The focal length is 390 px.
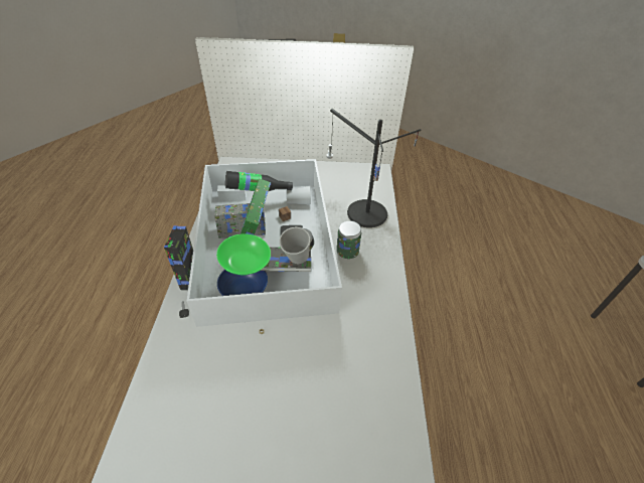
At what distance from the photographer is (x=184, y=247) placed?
42.74 inches

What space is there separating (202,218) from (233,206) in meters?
0.107

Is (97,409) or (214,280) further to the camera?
(97,409)

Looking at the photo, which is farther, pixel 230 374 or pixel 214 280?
pixel 214 280

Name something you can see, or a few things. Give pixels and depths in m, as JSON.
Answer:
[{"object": "cup", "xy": [299, 195], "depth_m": 1.400}, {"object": "bowl", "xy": [244, 254], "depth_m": 1.153}, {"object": "box", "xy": [256, 207], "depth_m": 1.190}]

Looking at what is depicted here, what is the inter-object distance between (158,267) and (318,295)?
154.8cm

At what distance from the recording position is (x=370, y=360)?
1.020m

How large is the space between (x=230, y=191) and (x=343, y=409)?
0.849 metres

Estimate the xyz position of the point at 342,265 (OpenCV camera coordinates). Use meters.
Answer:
(0.066, 0.075, 1.249)

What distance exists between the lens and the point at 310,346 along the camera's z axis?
104.5 cm

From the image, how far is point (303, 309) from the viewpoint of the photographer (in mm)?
1084

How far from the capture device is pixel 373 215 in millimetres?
1397

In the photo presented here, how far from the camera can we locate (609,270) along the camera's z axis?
2.342 metres

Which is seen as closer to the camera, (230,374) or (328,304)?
(230,374)

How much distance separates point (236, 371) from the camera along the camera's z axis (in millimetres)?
991

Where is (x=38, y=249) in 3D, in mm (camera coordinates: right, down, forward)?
(-1703, 45, 2352)

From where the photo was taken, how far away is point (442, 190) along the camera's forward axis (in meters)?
2.843

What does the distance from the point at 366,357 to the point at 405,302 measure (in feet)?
0.719
